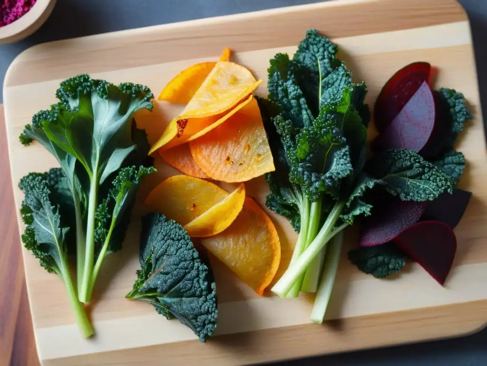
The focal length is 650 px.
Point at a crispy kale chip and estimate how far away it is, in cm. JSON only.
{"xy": [175, 277], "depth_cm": 49.1}
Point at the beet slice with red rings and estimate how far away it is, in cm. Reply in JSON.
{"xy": [399, 93], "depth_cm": 52.6}
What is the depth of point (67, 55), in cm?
53.9
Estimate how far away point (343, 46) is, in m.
0.537
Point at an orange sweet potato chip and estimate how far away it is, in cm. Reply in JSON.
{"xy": [209, 103], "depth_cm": 50.6}
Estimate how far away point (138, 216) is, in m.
0.533
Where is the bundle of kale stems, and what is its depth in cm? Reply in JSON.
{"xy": [328, 162], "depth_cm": 47.3}
